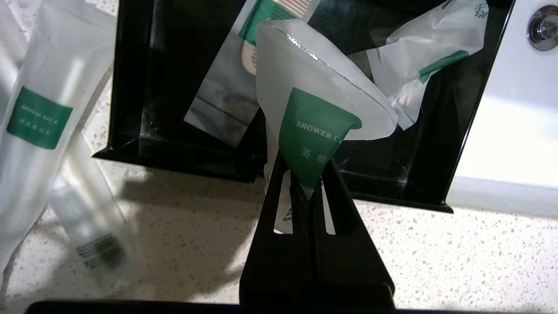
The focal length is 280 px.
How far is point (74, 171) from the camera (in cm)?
18.5
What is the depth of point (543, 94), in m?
0.232
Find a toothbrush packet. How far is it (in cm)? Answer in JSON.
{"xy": [231, 87], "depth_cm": 18.3}
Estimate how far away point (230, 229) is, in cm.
21.6
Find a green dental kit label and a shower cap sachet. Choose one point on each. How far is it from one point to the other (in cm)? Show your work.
Green dental kit label: pixel (41, 117), depth ≈ 16.1 cm
Shower cap sachet: pixel (320, 109), depth ≈ 9.5 cm
Difference in the image plane ≈ 15.0 cm
Depth difference = 16.1 - 9.5 = 6.6 cm
Straight-line distance = √(difference in the image plane² + depth difference²) = √(15.0² + 6.6²) = 16.4 cm
